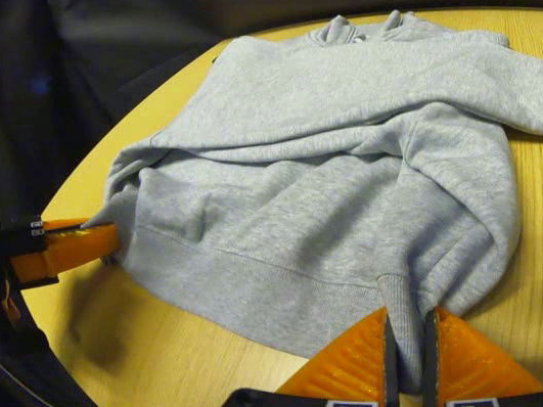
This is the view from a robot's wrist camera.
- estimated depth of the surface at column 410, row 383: 9.2 cm.
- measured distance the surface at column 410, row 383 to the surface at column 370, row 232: 10.8 cm.
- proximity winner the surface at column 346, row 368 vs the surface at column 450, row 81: The surface at column 346, row 368.
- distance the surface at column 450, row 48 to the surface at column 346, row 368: 32.4 cm.
